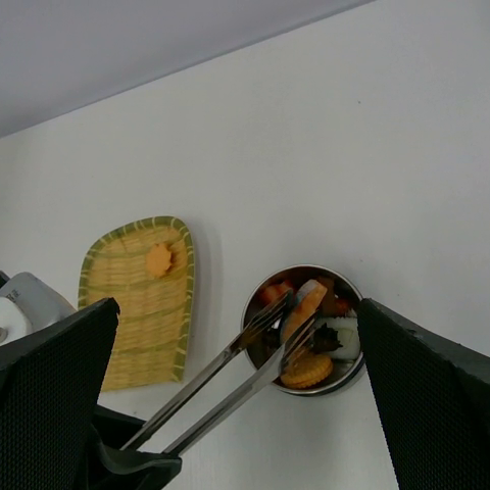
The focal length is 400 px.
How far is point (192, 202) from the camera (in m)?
0.548
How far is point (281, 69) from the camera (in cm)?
58.5
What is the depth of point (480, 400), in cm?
7.3
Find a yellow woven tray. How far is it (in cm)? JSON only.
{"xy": [149, 349], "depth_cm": 46.0}
